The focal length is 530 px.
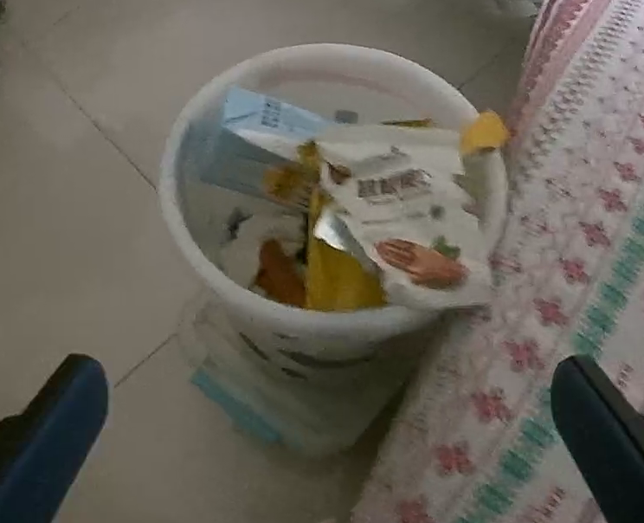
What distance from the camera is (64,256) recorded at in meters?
0.579

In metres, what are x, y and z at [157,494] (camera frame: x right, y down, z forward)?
(-0.158, 0.228, 0.465)

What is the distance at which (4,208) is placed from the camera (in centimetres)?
60.4

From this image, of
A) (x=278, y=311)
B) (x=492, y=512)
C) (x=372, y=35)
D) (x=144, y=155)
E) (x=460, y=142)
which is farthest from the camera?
(x=372, y=35)

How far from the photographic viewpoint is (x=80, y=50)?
2.433 ft

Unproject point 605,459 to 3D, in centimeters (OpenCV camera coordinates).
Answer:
(5.0, 3.7, 8.2)

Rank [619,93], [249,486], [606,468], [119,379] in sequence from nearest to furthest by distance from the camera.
[606,468] < [619,93] < [249,486] < [119,379]

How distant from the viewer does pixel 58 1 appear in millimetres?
806

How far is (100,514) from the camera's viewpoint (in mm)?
451

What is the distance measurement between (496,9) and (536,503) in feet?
2.837

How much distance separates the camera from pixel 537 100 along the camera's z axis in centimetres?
31.4

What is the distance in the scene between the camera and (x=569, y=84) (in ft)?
1.012

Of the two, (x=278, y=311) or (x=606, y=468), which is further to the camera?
(x=278, y=311)

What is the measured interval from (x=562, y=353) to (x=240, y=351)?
0.831 ft

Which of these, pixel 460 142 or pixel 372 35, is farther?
pixel 372 35

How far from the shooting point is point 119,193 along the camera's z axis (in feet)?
2.040

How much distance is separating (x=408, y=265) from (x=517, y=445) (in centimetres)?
9.5

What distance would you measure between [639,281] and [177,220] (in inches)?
9.37

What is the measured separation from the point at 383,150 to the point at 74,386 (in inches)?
8.05

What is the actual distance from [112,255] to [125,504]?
0.279 m

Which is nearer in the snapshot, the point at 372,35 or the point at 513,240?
the point at 513,240

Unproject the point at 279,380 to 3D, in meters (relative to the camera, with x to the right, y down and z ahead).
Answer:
(-0.032, 0.091, 0.398)

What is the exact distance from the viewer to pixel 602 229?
0.845ft
